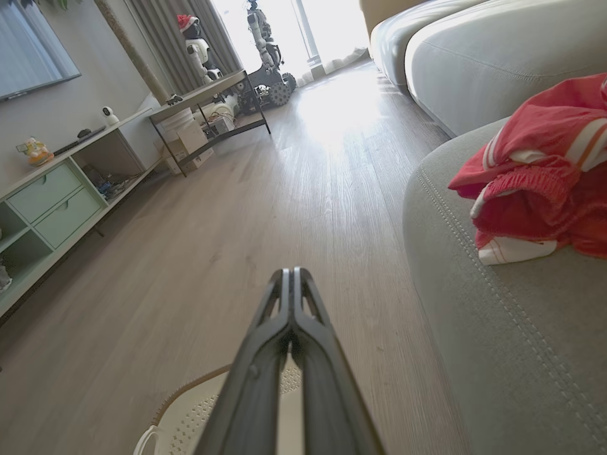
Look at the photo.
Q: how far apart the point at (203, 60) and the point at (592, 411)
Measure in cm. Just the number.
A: 361.8
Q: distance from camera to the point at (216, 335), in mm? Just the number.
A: 826
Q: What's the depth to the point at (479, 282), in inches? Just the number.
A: 11.0
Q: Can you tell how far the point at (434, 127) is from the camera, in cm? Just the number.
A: 134.0
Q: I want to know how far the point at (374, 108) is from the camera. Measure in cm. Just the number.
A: 186.6
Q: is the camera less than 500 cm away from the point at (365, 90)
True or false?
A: True.
